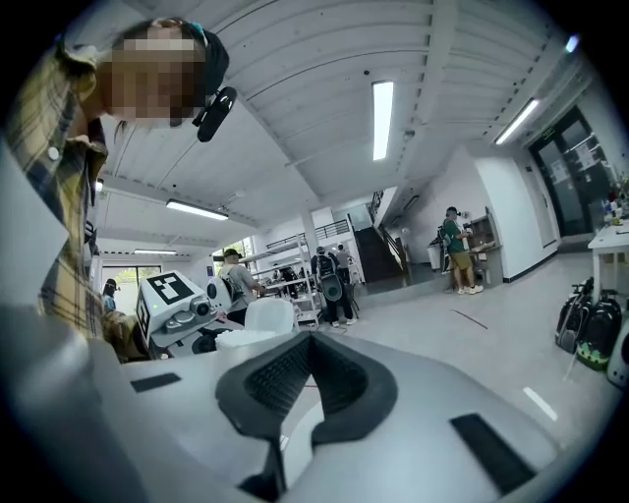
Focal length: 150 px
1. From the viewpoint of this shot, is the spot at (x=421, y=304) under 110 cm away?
no
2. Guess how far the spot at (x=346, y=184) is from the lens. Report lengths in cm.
From the lens, the spot at (x=346, y=184) is about 315.1 cm away.
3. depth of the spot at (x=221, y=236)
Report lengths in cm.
The spot at (x=221, y=236) is at a depth of 420.1 cm.
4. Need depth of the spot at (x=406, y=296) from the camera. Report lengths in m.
The distance from the camera to the spot at (x=406, y=296) is 2.921 m.
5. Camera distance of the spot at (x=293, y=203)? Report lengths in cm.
Measured from the camera, the spot at (x=293, y=203) is 352.5 cm away.
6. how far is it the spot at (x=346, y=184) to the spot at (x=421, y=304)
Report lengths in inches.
Going straight from the spot at (x=346, y=184) to the spot at (x=421, y=304) covers 117.0 in.
